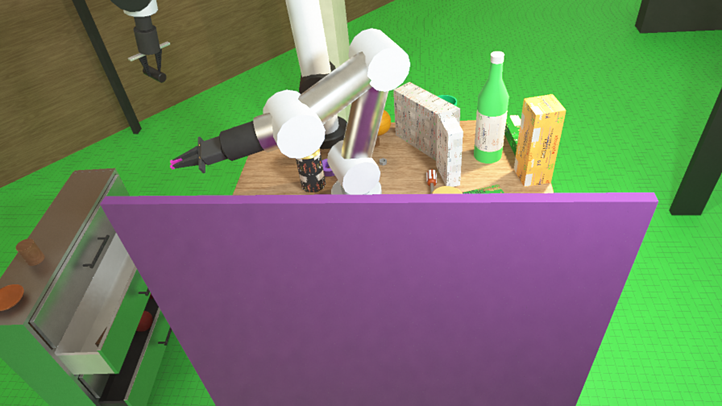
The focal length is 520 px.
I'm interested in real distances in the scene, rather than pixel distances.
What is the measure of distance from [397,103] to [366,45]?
1.261ft

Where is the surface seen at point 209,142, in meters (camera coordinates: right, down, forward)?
(-0.310, -0.125, 1.063)

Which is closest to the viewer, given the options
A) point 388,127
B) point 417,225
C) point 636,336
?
point 417,225

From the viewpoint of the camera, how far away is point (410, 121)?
56.99 inches

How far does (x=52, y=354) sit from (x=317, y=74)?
3.584ft

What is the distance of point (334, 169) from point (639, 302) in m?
1.563

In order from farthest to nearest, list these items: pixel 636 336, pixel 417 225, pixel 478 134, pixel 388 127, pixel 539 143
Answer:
1. pixel 636 336
2. pixel 388 127
3. pixel 478 134
4. pixel 539 143
5. pixel 417 225

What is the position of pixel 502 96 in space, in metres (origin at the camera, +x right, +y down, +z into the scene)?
(0.350, -0.264, 1.282)

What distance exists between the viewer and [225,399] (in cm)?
128.8

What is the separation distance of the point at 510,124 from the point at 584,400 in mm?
1068

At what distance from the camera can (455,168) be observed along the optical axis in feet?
4.307

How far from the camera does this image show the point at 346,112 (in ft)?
9.091

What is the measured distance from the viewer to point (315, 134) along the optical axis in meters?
1.021

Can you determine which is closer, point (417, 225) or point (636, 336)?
point (417, 225)

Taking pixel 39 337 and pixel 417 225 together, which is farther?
pixel 39 337

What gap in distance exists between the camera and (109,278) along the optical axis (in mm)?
1824

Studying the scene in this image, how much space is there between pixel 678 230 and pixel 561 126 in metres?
1.574

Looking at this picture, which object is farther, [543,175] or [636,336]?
[636,336]

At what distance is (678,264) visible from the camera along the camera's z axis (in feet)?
7.387

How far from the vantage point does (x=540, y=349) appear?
40.17 inches

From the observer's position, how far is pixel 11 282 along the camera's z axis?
58.43 inches

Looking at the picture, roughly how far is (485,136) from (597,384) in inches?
44.27

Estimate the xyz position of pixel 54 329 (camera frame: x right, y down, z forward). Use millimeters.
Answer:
(-872, 359, 1472)
